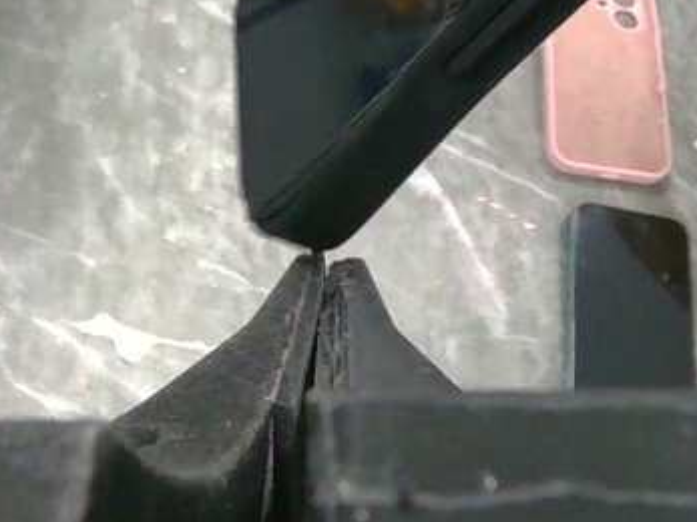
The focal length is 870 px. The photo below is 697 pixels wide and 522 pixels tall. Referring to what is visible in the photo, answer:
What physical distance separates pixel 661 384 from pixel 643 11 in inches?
9.74

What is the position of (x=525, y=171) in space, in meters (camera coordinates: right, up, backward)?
(0.101, 0.052, -0.496)

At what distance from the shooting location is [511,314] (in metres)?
0.464

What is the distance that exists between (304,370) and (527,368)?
370mm

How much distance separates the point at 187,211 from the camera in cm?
44.8

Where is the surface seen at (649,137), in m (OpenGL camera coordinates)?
(0.181, 0.074, -0.515)

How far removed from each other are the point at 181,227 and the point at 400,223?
0.115 metres

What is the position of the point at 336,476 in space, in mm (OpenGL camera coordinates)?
(0, -8, -34)

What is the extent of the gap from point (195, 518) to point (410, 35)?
8.3cm

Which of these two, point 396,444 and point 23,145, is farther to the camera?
point 23,145

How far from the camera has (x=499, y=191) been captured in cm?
48.8

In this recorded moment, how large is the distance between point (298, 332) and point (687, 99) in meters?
0.494

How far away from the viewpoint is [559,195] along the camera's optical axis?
0.494m

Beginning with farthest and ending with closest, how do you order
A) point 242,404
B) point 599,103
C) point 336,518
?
point 599,103, point 242,404, point 336,518

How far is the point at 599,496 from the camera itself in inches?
1.30

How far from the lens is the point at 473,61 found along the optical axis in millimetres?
111

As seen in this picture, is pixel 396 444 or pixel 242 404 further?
pixel 242 404

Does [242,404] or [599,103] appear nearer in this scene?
[242,404]

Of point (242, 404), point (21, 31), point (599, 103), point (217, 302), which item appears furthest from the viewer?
point (599, 103)

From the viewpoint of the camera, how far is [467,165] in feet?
1.606

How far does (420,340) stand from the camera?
0.449 meters

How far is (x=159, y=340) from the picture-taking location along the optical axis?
424 millimetres

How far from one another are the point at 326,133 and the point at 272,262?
0.325 meters
